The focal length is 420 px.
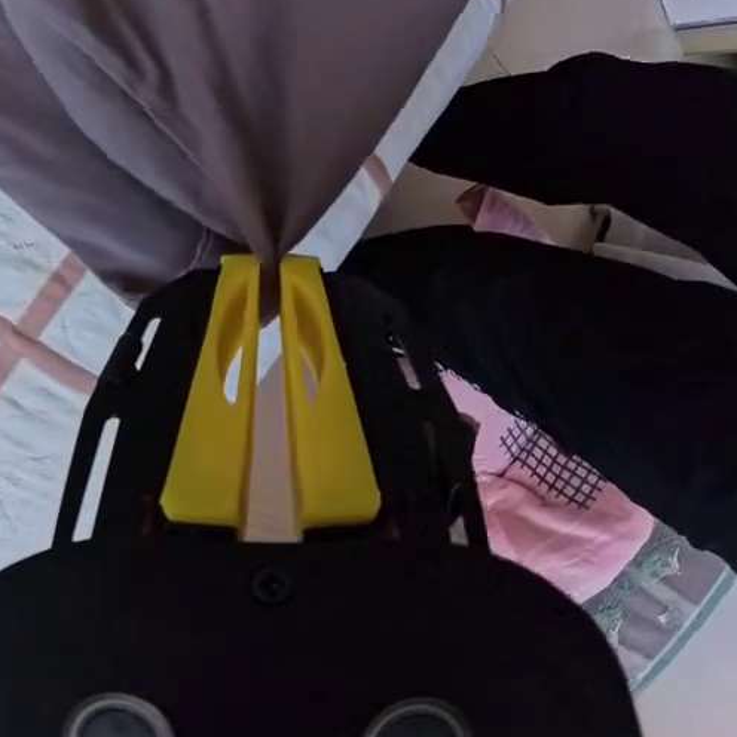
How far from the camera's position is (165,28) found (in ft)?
0.378

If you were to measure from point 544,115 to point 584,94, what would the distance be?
0.174ft

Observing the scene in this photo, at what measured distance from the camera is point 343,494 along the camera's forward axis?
0.241ft

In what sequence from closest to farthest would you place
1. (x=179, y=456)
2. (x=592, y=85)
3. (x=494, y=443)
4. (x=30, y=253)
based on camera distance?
(x=179, y=456) < (x=30, y=253) < (x=592, y=85) < (x=494, y=443)

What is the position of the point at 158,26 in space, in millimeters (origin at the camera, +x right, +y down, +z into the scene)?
(-78, -135, 113)

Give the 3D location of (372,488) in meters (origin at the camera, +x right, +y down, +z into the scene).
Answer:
(0.001, 0.021, 0.075)

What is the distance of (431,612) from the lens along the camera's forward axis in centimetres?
5.6

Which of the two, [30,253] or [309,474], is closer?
[309,474]

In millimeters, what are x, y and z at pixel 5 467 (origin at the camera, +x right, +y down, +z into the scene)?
(-181, 65, 163)

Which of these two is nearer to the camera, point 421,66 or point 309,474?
point 309,474

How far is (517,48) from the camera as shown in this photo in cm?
95.0

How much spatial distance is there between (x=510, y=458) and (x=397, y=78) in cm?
68.1

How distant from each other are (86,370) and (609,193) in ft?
1.543

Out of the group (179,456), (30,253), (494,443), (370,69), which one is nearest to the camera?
(179,456)

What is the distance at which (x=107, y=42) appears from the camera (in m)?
0.103

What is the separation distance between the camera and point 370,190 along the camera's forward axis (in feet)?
0.731

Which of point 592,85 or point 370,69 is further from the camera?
point 592,85

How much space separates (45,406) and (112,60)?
0.163 metres

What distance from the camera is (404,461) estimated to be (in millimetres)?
79

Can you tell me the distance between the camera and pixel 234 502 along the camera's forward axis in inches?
2.67

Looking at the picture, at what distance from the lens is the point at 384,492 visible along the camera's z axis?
0.075 metres

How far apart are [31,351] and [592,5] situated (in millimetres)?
1801

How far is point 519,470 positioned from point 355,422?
2.413ft
